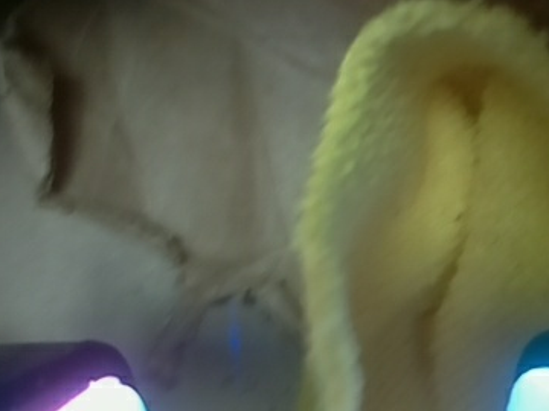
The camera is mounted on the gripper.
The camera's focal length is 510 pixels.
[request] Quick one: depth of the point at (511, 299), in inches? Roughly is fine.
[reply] 3 inches
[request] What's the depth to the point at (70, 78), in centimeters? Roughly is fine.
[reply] 10 centimeters
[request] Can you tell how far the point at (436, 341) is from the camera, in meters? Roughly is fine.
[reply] 0.08 meters
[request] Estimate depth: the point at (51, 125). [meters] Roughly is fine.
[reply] 0.10 meters
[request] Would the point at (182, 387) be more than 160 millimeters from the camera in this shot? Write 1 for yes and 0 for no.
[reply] 0
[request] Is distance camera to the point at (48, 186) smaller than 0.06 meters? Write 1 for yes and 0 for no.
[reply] 0
